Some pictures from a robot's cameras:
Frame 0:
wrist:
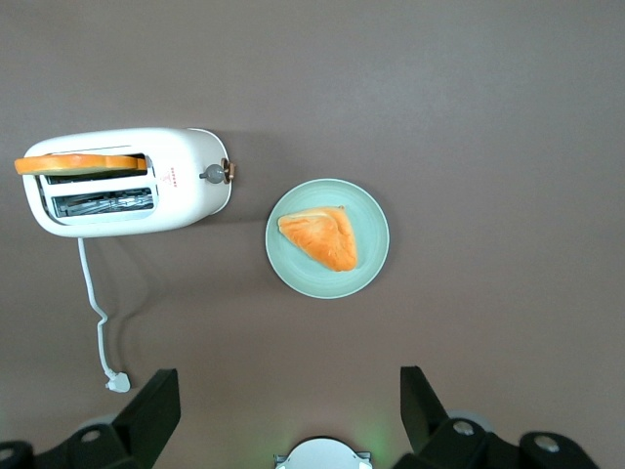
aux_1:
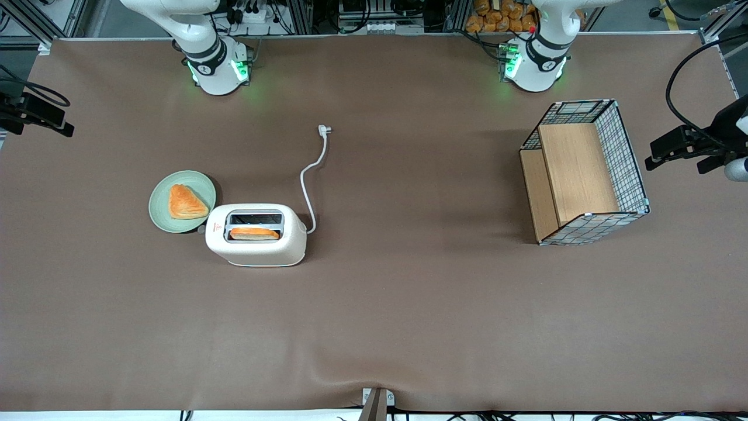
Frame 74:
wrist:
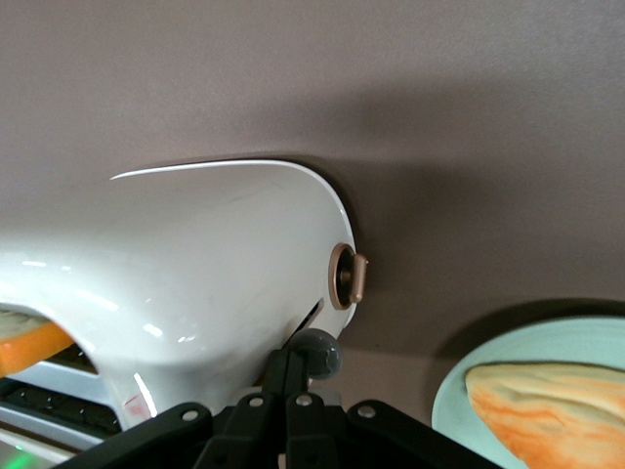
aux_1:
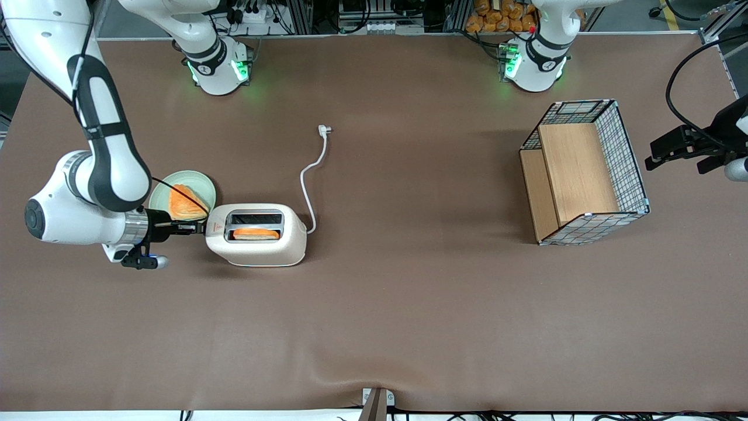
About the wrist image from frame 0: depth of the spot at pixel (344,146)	59.4 cm.
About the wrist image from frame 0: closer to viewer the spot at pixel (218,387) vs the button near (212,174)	The button near (212,174).
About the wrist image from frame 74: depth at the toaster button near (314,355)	15.8 cm.
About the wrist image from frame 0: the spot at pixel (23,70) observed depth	58.4 cm.
